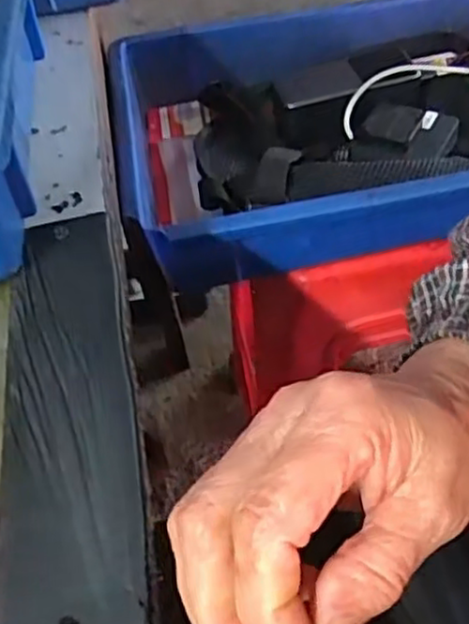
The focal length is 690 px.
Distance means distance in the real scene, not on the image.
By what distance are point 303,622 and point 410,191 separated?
34.9cm

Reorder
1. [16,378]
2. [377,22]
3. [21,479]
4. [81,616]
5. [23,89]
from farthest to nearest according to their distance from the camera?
[377,22] → [23,89] → [16,378] → [21,479] → [81,616]

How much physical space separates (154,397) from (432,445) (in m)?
0.927

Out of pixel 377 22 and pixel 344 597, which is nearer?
pixel 344 597

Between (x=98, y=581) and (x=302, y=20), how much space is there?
567 mm

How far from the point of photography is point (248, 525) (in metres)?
0.185

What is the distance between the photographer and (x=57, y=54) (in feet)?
1.685

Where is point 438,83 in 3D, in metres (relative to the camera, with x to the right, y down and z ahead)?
(0.189, -0.211, 0.611)

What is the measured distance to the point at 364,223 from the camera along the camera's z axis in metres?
0.491

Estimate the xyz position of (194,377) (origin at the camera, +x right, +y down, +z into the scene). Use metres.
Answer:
(-0.058, 0.102, 1.116)

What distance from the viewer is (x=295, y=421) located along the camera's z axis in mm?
203

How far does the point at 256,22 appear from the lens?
25.72 inches

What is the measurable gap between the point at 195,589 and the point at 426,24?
639 millimetres

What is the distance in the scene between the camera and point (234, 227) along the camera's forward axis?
0.470 metres

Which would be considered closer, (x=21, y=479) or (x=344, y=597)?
(x=344, y=597)

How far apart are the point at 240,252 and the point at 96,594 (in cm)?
29.3

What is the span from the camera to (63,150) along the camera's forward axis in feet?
1.436

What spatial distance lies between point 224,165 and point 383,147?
147 mm

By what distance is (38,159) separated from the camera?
0.434m

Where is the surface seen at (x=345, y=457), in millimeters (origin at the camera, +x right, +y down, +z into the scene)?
(31, 40, 188)

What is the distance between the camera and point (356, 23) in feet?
2.181

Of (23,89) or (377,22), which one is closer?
(23,89)

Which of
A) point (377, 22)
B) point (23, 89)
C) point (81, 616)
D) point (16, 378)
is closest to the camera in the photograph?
point (81, 616)
